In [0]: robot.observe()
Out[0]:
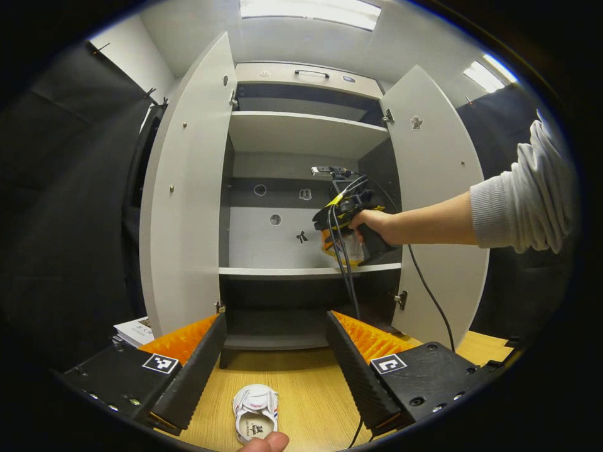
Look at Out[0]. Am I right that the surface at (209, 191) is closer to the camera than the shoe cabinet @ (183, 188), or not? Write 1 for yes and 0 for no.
0

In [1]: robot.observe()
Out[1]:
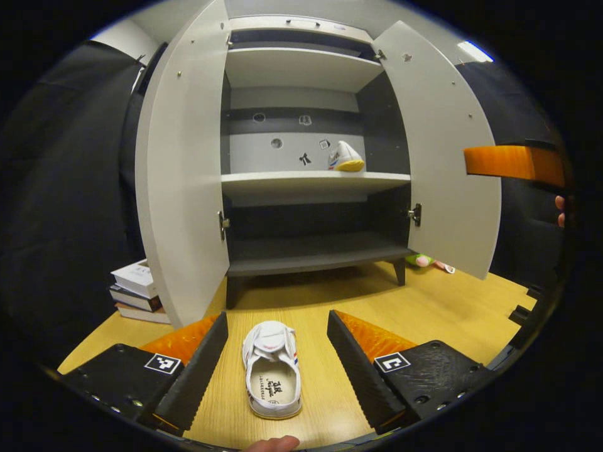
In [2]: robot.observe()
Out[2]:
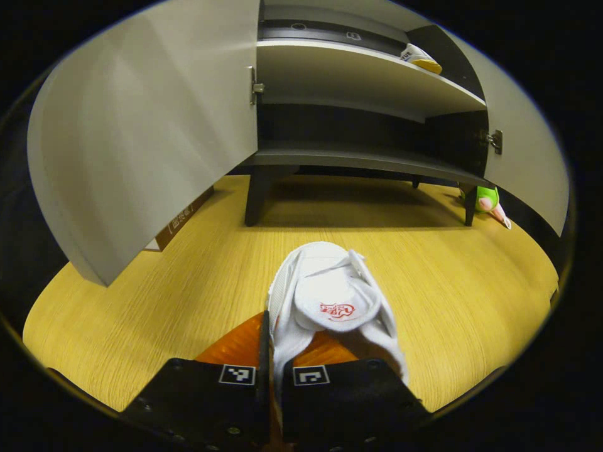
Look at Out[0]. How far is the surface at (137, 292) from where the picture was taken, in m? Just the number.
0.650

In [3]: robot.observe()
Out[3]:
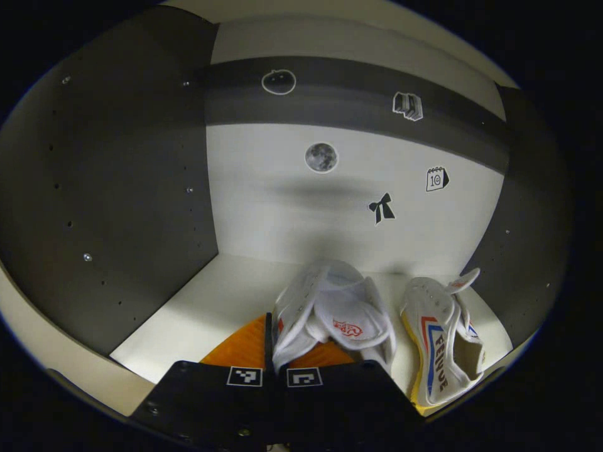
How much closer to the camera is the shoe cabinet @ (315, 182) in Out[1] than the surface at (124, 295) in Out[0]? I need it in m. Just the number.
0.158

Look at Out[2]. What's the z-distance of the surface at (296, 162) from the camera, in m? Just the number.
0.232

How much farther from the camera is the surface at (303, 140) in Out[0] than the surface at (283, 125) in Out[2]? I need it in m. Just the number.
0.172

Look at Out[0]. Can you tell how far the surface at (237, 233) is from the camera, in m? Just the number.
0.618

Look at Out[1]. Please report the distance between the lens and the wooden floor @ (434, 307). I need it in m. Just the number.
0.351

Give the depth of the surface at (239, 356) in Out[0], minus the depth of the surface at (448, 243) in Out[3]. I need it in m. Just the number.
0.184

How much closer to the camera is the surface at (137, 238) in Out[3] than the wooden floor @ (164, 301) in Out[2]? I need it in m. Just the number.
0.029

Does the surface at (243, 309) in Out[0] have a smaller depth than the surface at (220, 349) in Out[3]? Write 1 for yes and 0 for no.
0

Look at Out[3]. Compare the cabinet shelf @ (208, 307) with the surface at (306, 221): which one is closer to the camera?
cabinet shelf @ (208, 307)

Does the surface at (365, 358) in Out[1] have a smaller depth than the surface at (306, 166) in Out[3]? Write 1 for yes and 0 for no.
1

